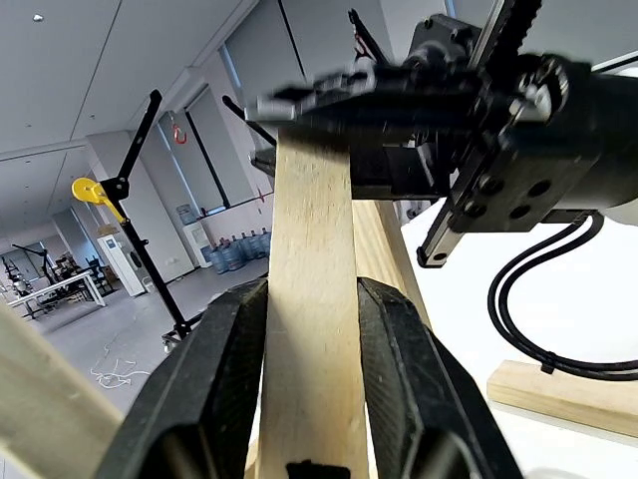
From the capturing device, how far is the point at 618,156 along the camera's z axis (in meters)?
0.10

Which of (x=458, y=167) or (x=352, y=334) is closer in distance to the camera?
(x=352, y=334)

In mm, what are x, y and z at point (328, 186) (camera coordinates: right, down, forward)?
(3, -27, 107)

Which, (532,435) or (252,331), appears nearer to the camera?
(252,331)

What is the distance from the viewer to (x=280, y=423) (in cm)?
7.6

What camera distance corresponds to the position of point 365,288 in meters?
0.09

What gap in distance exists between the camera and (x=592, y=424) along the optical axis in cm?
20.9

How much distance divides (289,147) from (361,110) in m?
0.03

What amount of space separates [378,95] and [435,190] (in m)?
0.06

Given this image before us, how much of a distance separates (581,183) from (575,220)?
4.5cm

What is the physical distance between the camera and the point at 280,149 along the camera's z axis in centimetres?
11.0

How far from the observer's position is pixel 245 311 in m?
0.07

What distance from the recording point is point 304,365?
81 millimetres

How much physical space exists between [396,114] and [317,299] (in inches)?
2.58

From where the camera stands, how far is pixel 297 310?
87 mm

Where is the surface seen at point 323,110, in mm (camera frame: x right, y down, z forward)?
(2, -49, 99)

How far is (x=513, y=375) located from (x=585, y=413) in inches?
1.97

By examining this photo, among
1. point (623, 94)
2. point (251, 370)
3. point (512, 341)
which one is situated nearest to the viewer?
point (251, 370)

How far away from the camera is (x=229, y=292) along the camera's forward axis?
80 mm

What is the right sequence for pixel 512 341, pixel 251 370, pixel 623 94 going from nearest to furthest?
pixel 251 370, pixel 623 94, pixel 512 341

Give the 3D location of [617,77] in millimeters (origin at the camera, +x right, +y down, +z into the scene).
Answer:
(94, -58, 93)

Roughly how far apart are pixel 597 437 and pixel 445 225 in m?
0.22

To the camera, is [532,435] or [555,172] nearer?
[555,172]
